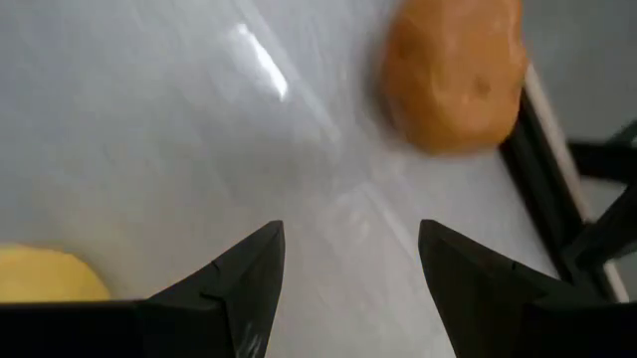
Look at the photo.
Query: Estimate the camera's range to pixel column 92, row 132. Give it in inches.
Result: I'd estimate 6 inches.
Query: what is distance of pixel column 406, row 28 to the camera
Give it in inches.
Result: Somewhere near 6 inches.
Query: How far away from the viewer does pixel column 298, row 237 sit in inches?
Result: Looks like 7 inches.
